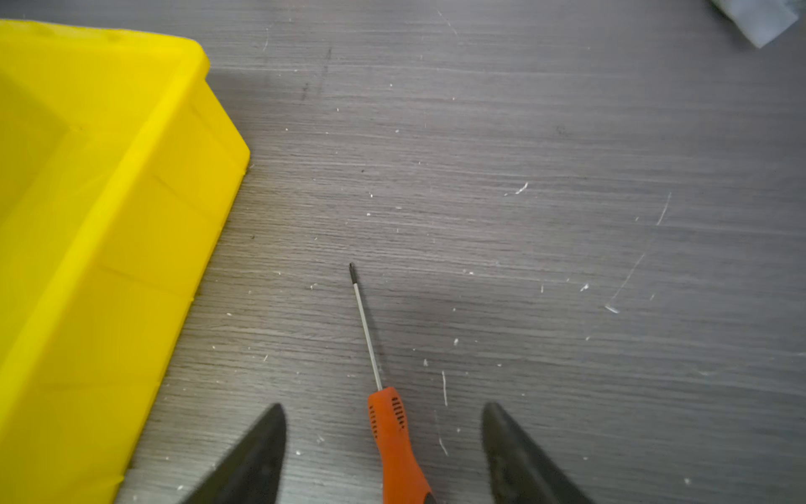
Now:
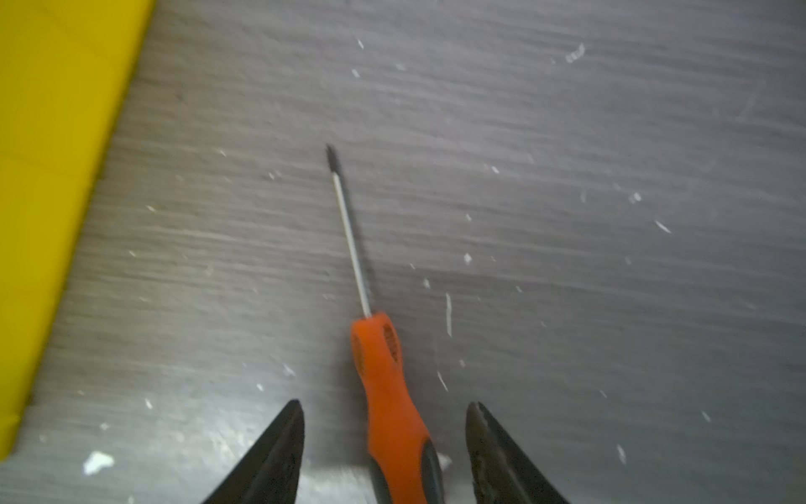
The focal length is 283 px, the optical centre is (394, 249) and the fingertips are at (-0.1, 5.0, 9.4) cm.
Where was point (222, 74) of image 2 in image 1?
[281, 221]
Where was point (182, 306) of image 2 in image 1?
[244, 386]
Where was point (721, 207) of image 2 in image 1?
[658, 290]
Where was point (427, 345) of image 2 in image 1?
[428, 415]
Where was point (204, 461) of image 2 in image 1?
out of view
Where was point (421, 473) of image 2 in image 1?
out of view
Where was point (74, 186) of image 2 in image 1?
[182, 302]
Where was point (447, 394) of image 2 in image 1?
[447, 458]
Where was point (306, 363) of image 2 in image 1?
[334, 431]
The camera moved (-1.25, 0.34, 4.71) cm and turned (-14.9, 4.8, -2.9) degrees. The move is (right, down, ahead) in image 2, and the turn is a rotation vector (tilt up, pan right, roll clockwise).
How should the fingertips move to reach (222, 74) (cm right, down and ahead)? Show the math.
Match in image 1: (281, 221)
Lens distortion: small, but non-square pixels can throw off triangulation
Estimated depth: about 12.6 cm
Right of the camera: about -7.7 cm
Down from the camera: about -7.3 cm
From the fingertips = (right, down, depth) - fingertips = (-7.7, -7.3, 12.6) - (-0.1, 5.0, 9.4) = (-7.6, -12.3, 3.2) cm
Would the fingertips close on that exact spot? no
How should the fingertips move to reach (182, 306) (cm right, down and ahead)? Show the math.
Match in image 1: (244, 386)
Lens distortion: small
Without the rotation = (244, 386) rotated by (14.9, -4.8, 2.9) degrees = (222, 300)
Disparity in x = 222 - 182 = 40 px
Pixels from centre = 222 - 394 = -172 px
Depth = (focal length * move right - pixels from centre * move ahead) / disparity = (283 * (-1.25) - (-172) * 4.71) / 40 = (-353.75 - (-810.12)) / 40 = 456.37 / 40 = 11.4 cm
Right of the camera = (x - centre x) * depth / focal length = (182 - 394) * 11.4 / 283 = -8.5 cm
Down from the camera = (y - centre y) * depth / focal length = (306 - 249) * 11.4 / 283 = 2.3 cm
From the fingertips = (right, down, depth) - fingertips = (-8.5, 2.3, 11.4) - (-0.1, 5.0, 9.4) = (-8.4, -2.7, 2.0) cm
Would the fingertips close on that exact spot? no
